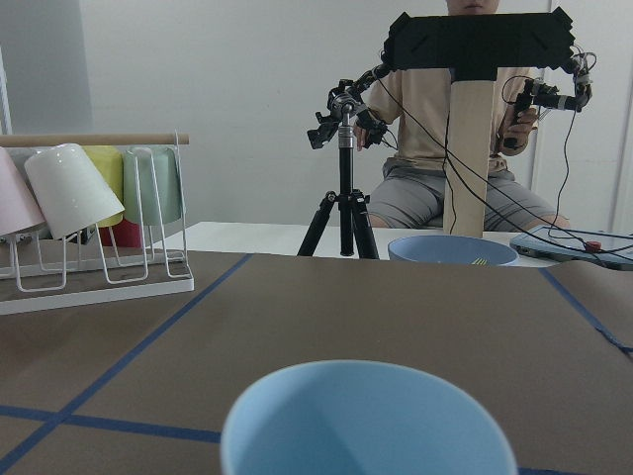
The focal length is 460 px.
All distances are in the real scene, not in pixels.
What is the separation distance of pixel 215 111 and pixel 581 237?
2007 millimetres

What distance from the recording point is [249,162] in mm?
2588

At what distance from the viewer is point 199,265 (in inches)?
24.48

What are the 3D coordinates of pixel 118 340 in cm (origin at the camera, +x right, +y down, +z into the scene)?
(-17.6, 8.9, 40.6)

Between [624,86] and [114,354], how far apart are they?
8.693 ft

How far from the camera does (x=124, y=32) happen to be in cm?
249.2

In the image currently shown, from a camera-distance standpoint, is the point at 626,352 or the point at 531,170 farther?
the point at 531,170

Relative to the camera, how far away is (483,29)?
108.2cm

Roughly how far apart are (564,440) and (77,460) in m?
0.29

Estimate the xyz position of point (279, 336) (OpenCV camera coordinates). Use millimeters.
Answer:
(-34, 87, 413)

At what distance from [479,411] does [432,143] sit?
1507mm

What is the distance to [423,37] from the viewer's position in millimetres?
1111

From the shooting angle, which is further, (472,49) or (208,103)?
(208,103)

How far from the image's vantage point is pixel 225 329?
1.406ft

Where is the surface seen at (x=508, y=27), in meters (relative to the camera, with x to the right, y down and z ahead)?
(0.448, -0.498, 1.072)

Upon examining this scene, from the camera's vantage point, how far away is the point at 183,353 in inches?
15.05

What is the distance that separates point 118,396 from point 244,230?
973 mm

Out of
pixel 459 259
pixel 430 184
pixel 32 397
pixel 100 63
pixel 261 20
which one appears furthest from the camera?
pixel 100 63

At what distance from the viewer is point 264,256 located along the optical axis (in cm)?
66.3

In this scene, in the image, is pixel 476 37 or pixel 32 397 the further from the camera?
pixel 476 37

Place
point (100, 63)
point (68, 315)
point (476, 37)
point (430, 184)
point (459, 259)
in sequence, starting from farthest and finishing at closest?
point (100, 63), point (430, 184), point (476, 37), point (459, 259), point (68, 315)

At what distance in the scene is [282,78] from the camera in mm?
2448

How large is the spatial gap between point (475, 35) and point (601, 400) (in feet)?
3.25
